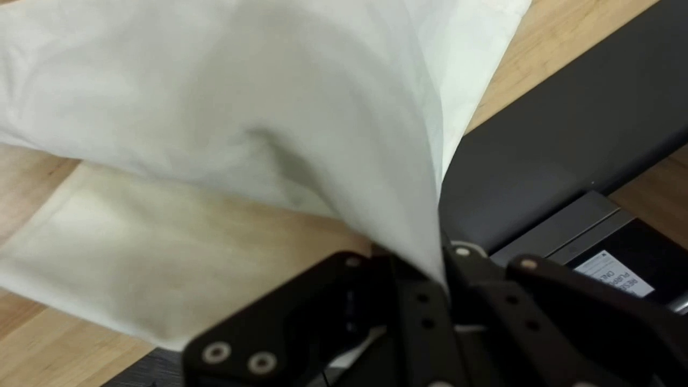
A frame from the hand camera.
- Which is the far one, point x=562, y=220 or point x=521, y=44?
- point x=562, y=220
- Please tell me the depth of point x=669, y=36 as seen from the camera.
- 174.2 cm
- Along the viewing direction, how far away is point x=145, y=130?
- 19.9 cm
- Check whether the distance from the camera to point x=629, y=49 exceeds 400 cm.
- no
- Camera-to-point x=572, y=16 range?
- 30.7 cm
